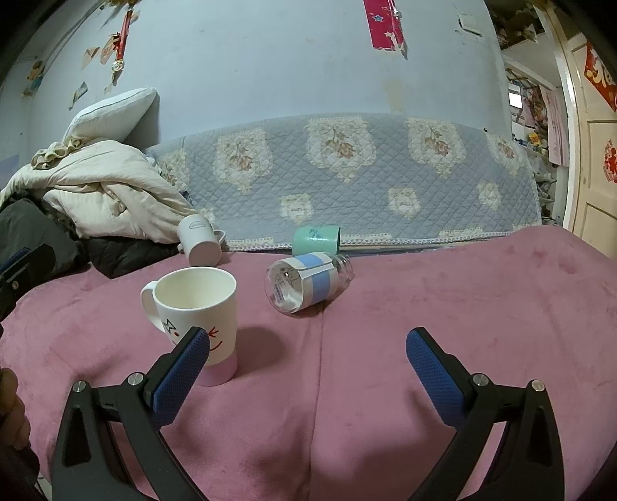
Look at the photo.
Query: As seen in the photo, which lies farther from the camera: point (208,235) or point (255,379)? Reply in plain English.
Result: Point (208,235) is further away.
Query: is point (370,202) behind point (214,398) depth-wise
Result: yes
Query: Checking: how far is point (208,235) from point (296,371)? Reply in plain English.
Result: That's roughly 12.9 inches.
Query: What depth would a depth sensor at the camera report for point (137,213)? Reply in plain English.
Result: I'd say 17.8 inches.
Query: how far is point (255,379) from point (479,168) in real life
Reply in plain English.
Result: The distance is about 30.5 inches.
